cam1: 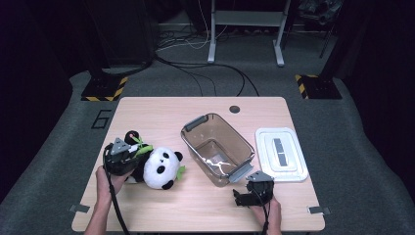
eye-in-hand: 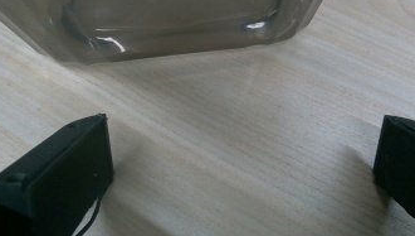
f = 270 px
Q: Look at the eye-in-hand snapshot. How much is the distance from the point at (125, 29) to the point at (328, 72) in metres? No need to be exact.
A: 0.09 metres.
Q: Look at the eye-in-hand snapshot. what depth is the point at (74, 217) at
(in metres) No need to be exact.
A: 0.07 metres.
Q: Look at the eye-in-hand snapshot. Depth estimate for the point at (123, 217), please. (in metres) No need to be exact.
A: 0.09 metres.
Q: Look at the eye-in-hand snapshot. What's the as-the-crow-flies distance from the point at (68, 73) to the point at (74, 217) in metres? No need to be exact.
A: 0.07 metres.
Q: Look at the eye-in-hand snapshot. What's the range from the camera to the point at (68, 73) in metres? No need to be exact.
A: 0.12 metres.
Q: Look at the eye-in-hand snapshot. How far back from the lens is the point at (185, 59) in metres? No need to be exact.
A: 0.12 metres.
